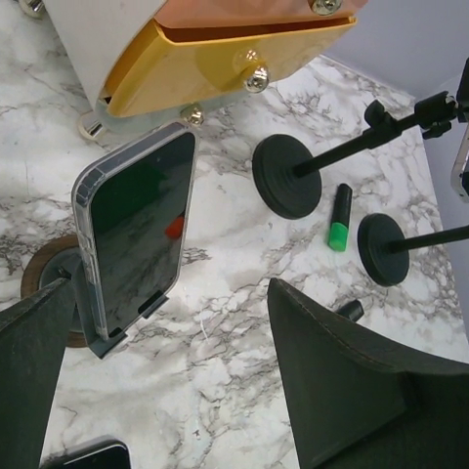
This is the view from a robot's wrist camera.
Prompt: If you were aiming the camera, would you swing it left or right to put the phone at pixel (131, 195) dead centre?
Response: left

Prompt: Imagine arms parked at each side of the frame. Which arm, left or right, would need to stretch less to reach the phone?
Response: left

